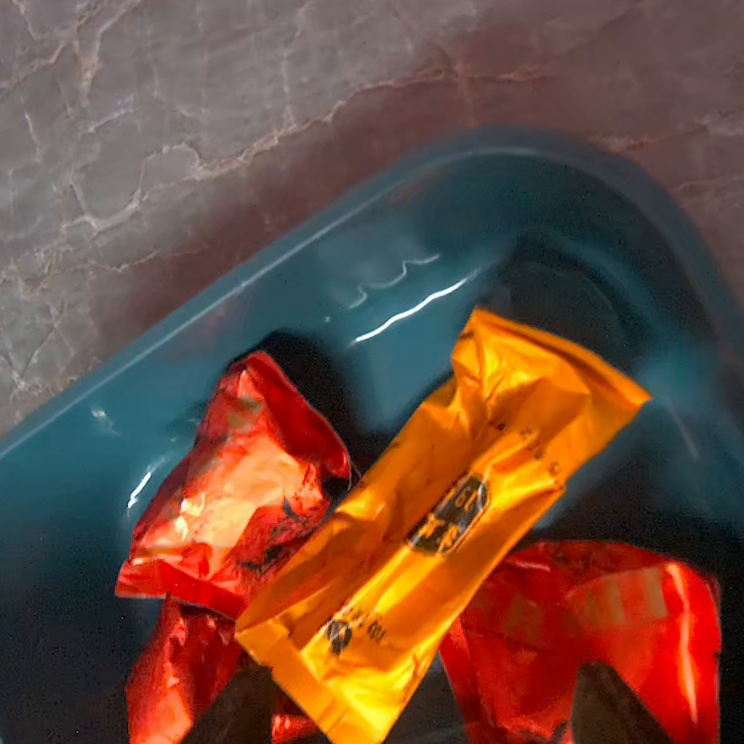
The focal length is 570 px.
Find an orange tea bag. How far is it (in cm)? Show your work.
Position in the image: (350, 619)
Endpoints: (293, 698), (571, 343)
Apparent size = √((571 − 293)² + (698 − 343)²) = 451 px
Physical size ≈ 11.2 cm
Depth = focal length × physical size / apparent size = 570 × 11.2 / 451 = 14.2 cm
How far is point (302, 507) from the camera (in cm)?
18.1
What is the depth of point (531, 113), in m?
0.184
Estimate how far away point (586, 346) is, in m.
0.176
